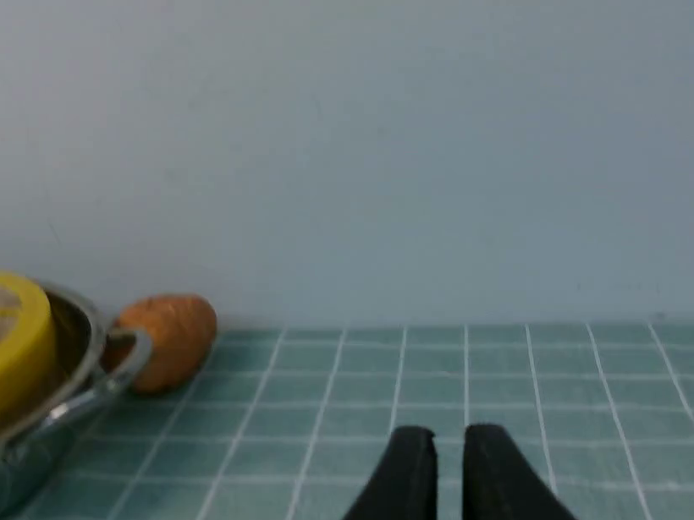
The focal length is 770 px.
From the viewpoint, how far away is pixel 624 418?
423 mm

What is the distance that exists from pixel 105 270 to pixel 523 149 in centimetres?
30.5

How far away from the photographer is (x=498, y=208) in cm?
50.1

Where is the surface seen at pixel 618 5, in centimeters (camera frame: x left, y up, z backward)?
(-15.5, 14.5, -43.2)

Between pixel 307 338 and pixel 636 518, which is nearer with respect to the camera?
pixel 636 518

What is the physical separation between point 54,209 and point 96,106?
0.279ft

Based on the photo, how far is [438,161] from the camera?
491mm

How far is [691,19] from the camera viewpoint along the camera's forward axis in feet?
1.413

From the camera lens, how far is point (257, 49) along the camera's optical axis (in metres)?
0.473

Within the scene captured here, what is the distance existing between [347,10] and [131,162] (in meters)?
0.176

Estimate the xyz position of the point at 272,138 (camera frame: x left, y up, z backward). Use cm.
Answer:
(4.8, 7.8, -49.9)

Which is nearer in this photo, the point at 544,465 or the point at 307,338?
the point at 544,465

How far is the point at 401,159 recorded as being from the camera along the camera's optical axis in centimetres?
49.4

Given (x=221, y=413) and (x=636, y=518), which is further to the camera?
(x=221, y=413)

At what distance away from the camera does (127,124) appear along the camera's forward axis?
0.508 meters

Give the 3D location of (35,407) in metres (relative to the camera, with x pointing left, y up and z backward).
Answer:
(0.152, -0.072, -0.388)

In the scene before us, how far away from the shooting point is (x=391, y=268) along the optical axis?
53.1cm

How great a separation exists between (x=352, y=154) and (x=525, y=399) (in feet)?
0.620

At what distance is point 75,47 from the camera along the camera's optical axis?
0.488 metres

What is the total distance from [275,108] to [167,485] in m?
0.234

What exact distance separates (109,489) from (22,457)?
0.203 ft
